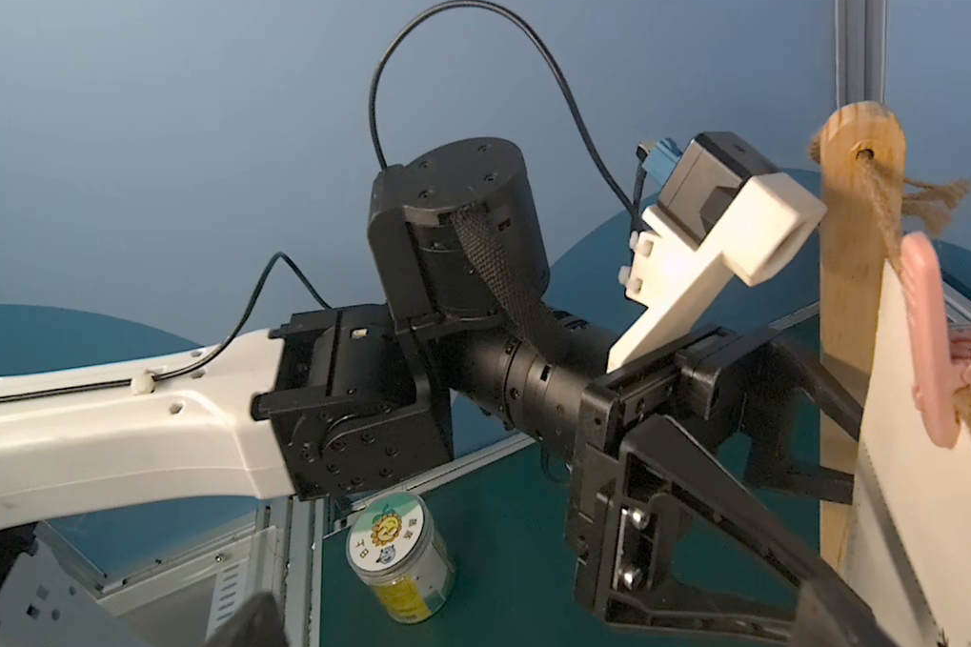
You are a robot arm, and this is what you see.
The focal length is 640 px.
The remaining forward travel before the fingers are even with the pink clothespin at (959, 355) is 7.4 cm.
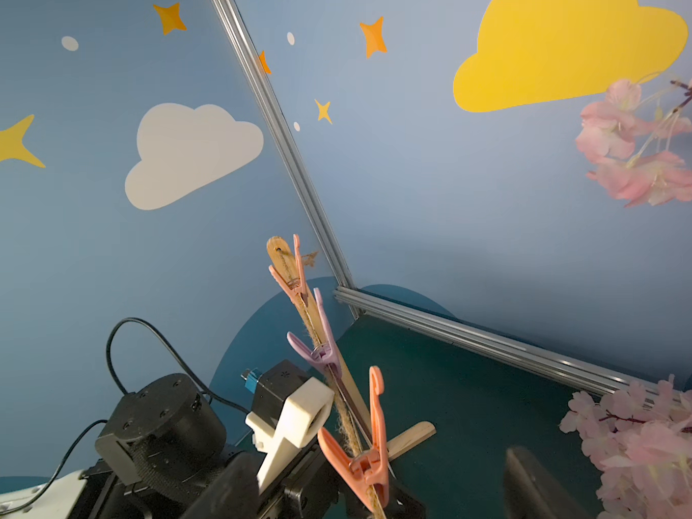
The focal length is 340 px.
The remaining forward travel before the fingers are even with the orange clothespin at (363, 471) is 6.4 cm.
